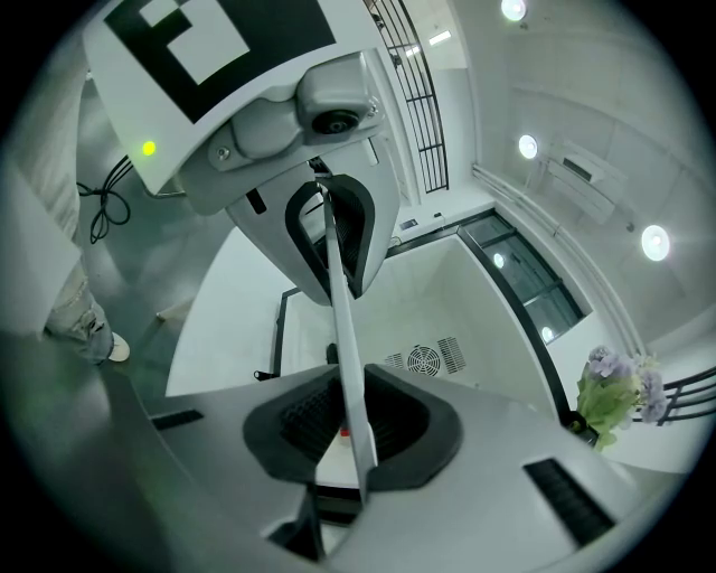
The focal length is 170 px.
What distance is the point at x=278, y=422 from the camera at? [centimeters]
3.3

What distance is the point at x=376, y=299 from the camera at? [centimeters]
45.0

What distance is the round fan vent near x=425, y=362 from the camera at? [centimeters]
38.3

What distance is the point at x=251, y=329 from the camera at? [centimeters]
30.7

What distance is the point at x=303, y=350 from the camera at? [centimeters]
36.9

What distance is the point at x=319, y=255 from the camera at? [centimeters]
12.4

